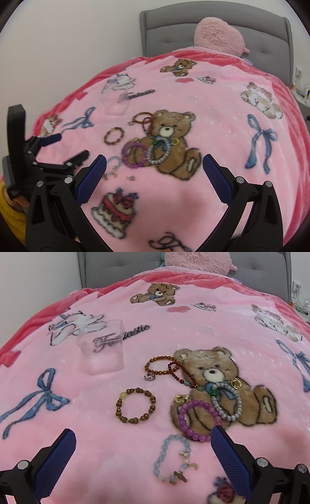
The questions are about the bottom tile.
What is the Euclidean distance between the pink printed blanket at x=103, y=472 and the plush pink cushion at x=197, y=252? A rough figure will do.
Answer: approximately 101 cm
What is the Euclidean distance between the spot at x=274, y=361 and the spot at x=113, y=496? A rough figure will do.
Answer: approximately 42 cm
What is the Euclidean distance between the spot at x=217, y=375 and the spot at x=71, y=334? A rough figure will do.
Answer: approximately 40 cm
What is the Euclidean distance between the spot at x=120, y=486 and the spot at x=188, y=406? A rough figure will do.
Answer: approximately 15 cm
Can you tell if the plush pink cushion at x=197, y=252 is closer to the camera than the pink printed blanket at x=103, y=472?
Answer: no
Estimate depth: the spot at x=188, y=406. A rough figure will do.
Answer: approximately 25 cm
